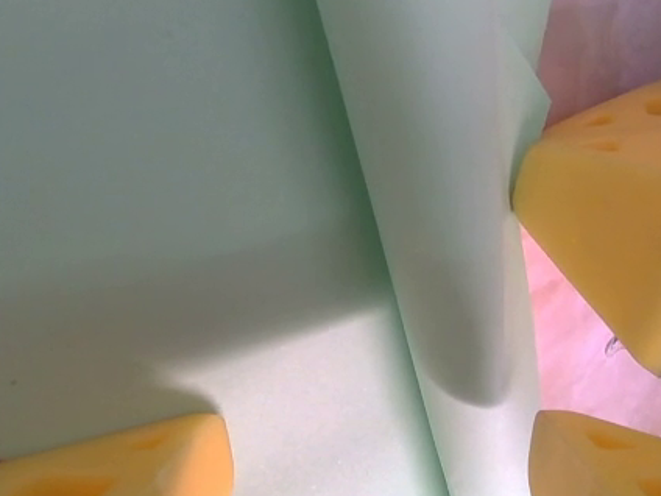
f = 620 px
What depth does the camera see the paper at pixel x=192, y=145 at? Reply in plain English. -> Approximately 3.0 inches.
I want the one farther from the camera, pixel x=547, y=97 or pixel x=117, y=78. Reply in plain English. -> The more distant is pixel x=547, y=97.
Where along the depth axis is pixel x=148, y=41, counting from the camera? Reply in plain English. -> Pixel x=148, y=41 sits about 2.7 inches away.
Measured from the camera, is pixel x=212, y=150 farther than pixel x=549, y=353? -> no
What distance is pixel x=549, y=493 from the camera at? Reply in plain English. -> Close to 3.3 inches.
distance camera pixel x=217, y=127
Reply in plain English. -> The depth is 3.0 inches.
